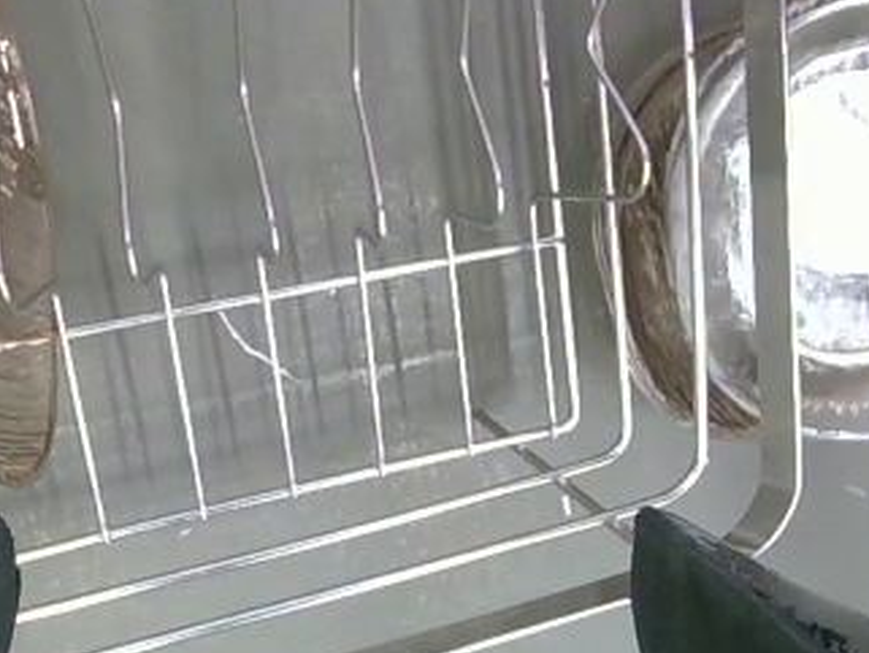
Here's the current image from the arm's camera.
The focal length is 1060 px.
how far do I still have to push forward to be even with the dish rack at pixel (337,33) Still 0.220 metres.
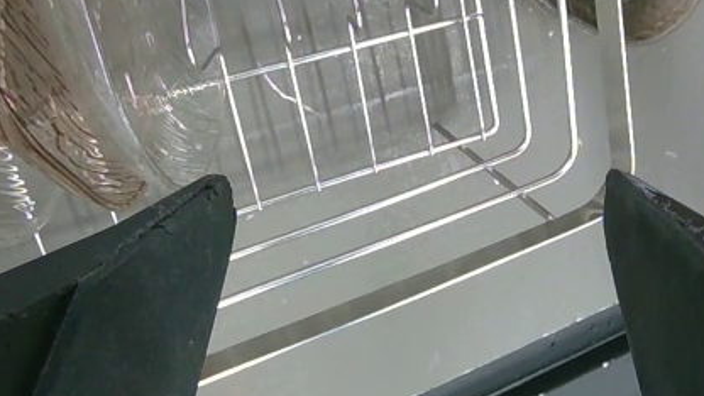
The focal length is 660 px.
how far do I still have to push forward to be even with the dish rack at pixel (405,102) Still 0.148 metres.
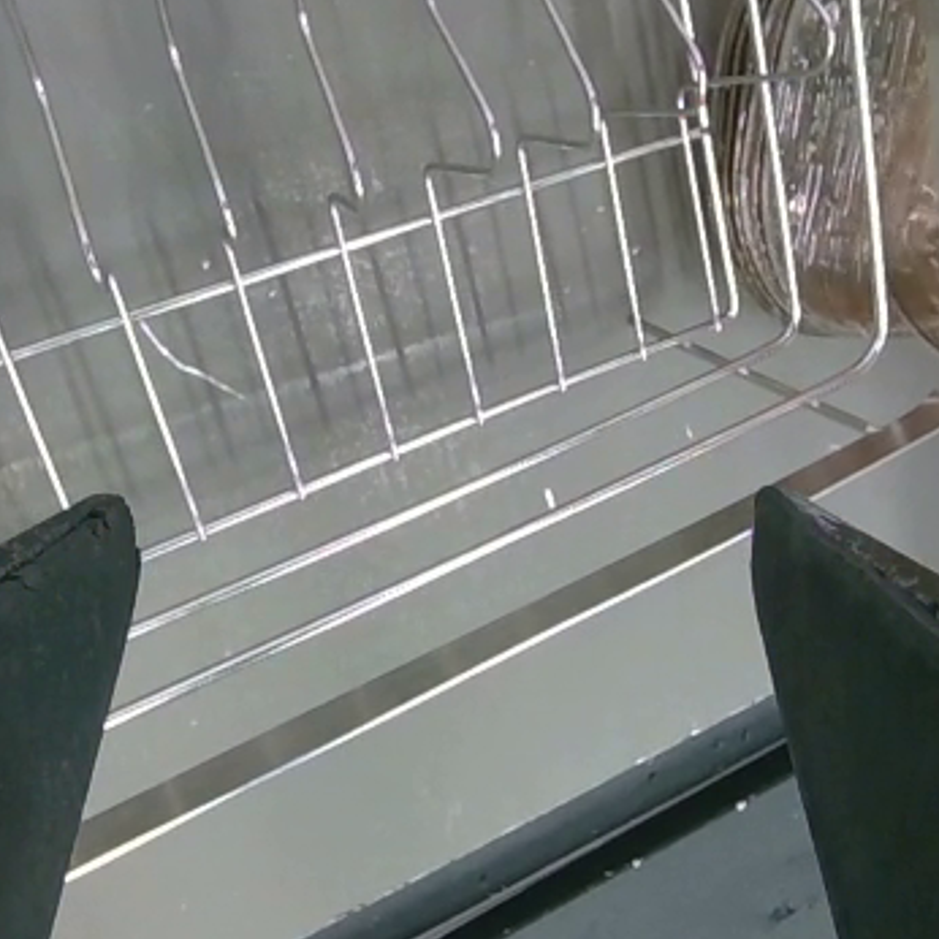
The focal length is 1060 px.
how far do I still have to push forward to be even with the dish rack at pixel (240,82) Still 0.172 metres.
